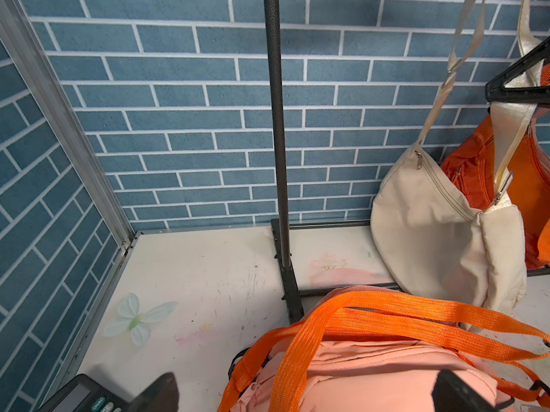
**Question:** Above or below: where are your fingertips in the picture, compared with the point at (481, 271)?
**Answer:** Below.

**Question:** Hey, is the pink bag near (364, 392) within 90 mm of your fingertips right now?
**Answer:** No.

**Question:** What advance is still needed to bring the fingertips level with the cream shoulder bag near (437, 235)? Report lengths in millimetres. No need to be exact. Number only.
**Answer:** 340

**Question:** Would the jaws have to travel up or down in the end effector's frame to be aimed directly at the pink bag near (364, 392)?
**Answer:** down

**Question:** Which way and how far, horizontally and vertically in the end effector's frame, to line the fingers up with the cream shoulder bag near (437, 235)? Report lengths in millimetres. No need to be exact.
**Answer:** right: 232; down: 132

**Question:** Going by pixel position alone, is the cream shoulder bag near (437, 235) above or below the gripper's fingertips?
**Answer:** Above.

